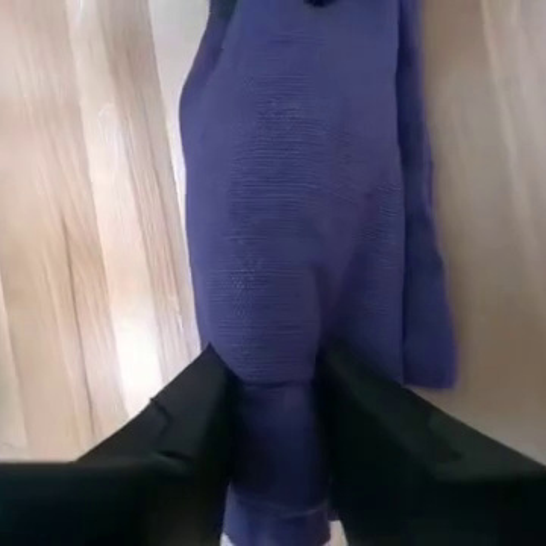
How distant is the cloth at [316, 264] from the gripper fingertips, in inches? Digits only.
1.1
